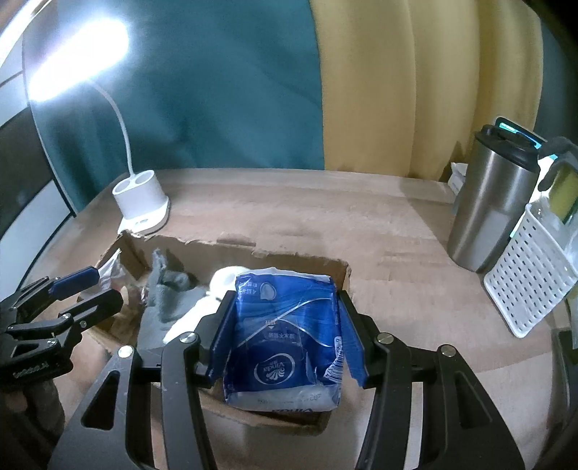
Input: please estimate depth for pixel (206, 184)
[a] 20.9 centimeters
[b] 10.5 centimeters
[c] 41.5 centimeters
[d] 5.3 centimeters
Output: c
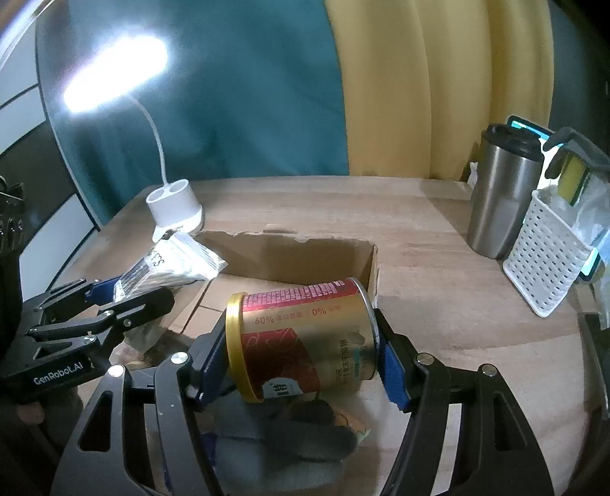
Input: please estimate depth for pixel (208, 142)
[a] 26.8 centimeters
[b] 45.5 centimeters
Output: b
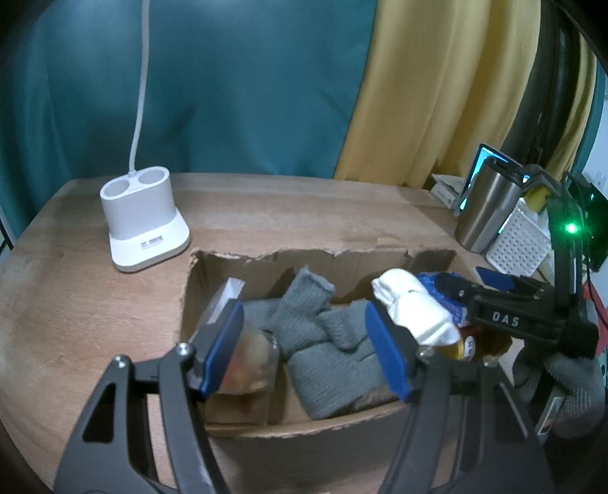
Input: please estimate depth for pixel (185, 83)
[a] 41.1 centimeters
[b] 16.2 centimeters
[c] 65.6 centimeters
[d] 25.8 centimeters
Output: d
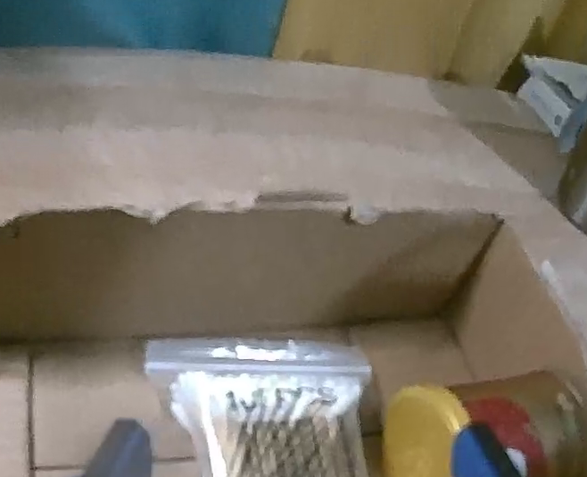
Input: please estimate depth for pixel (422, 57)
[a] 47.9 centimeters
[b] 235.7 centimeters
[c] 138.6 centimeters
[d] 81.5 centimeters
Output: a
